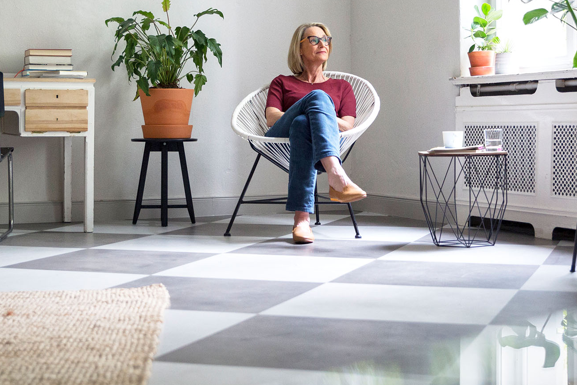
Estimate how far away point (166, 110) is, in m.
3.73
